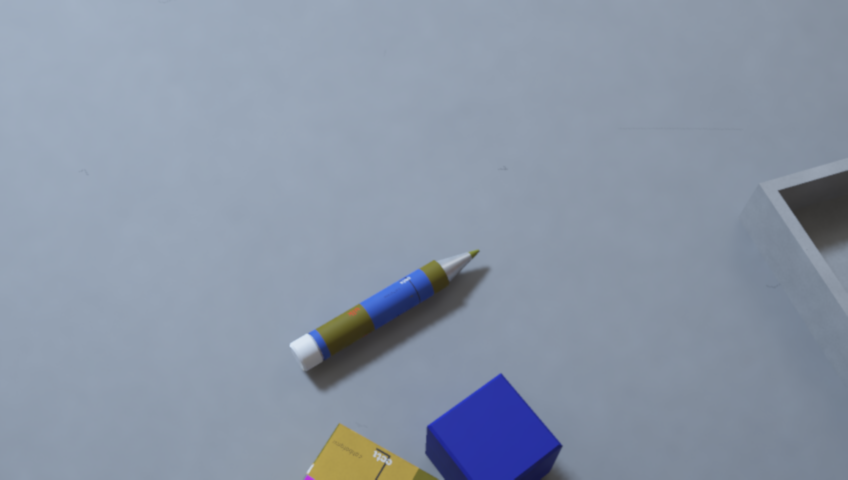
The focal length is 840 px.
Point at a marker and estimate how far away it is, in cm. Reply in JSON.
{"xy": [377, 310], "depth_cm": 39.9}
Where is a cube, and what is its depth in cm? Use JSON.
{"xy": [491, 437], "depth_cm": 34.1}
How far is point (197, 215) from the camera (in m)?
0.442
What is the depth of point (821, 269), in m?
0.395
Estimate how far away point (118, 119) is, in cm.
47.5
